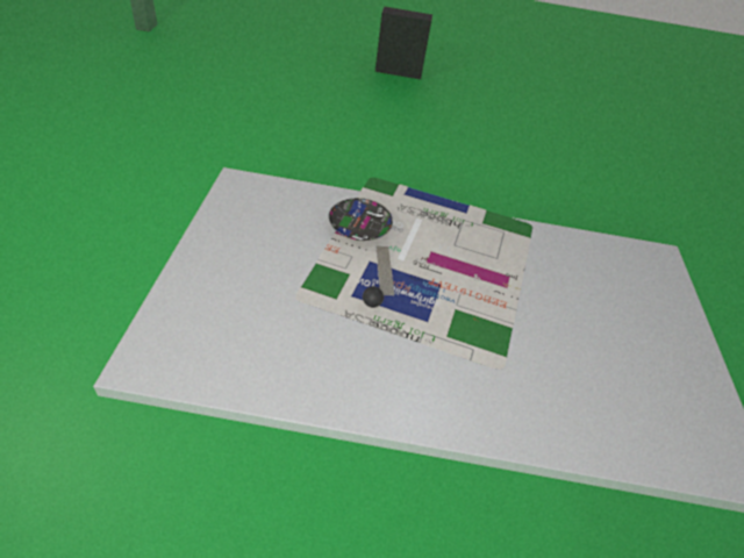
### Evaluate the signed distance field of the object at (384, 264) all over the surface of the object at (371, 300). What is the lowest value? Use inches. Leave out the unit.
0.5

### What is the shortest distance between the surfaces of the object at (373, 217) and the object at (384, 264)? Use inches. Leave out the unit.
0.5

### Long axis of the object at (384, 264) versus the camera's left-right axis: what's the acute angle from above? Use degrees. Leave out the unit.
87

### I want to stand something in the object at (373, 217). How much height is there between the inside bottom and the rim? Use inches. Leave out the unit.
0.6

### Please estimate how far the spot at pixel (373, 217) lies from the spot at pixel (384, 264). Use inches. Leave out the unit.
5.7

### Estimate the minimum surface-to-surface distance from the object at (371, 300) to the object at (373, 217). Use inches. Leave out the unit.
5.3

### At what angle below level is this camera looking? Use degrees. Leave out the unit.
46

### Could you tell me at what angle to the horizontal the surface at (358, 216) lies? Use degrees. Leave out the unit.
0

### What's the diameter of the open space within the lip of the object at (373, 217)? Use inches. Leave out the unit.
5.3

